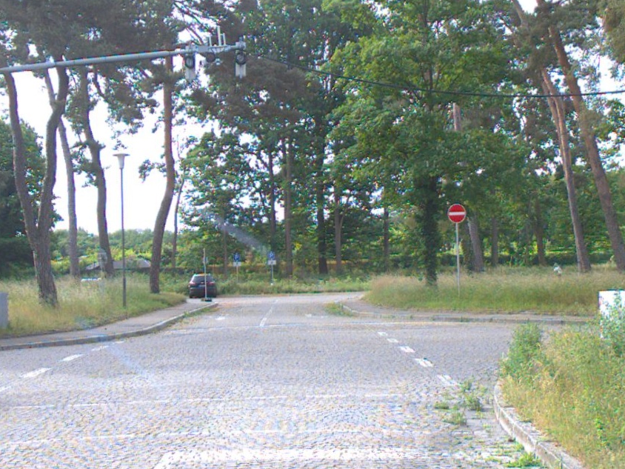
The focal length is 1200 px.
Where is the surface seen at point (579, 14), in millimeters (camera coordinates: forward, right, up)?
(41576, 9281, 7283)

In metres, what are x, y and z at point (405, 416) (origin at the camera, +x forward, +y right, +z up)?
(12.46, 0.98, -1.81)

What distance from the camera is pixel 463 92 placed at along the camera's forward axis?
4293 cm

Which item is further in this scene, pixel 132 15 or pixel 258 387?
pixel 132 15

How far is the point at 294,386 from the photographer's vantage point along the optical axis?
15.7 m

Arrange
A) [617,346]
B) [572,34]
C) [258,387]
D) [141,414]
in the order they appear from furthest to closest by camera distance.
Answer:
[572,34] → [258,387] → [141,414] → [617,346]

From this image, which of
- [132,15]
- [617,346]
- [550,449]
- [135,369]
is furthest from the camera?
[132,15]

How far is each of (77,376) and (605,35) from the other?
2273 centimetres

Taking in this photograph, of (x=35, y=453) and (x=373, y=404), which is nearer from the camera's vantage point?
(x=35, y=453)

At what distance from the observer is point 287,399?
46.1 feet

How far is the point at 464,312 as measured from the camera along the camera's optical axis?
37.7 metres

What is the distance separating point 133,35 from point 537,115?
45.5 m

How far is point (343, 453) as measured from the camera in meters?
10.0

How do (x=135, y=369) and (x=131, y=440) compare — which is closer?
(x=131, y=440)

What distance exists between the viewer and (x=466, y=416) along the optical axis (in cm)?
1203

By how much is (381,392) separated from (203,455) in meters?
4.98

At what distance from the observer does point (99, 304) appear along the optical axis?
38.8 meters

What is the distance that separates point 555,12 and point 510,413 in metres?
33.7

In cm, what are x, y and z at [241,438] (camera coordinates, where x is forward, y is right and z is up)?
(1100, -66, -179)

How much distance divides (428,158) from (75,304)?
12866 mm

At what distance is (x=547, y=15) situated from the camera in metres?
43.3

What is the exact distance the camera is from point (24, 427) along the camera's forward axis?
12539mm

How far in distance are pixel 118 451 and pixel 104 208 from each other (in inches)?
2224
